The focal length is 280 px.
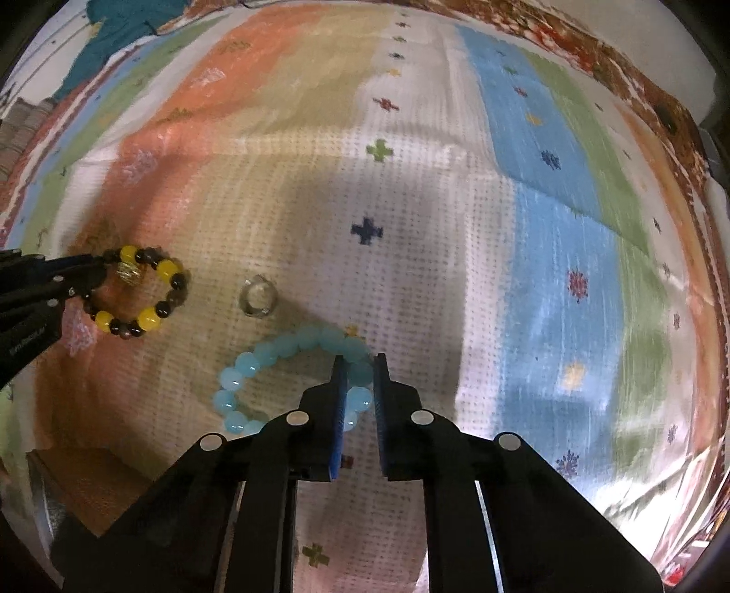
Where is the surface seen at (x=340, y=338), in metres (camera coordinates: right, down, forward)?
(-0.011, 0.018, 0.128)

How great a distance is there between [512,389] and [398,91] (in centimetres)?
22.6

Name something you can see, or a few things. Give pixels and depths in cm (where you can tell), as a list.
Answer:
- striped cloth [456,192]: 15.2 cm
- silver ring [257,297]
- pale blue bead bracelet [256,361]

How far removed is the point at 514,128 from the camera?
0.18 meters

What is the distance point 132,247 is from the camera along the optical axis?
13.4 cm

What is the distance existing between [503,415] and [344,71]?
0.28m

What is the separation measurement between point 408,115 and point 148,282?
0.676 ft

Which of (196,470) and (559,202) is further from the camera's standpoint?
(559,202)

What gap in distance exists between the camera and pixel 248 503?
45 mm

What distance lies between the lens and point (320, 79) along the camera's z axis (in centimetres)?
18.3

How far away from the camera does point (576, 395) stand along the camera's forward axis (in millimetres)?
127

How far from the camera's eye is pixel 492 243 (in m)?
0.14

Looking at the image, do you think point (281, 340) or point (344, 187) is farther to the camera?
point (344, 187)

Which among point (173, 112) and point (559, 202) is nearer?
point (559, 202)

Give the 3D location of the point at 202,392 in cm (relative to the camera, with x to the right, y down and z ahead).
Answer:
(-8.1, 4.7, 11.9)

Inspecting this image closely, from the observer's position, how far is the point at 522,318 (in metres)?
0.14

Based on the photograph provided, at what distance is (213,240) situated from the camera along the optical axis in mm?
140

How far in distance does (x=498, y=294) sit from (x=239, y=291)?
13.5 centimetres
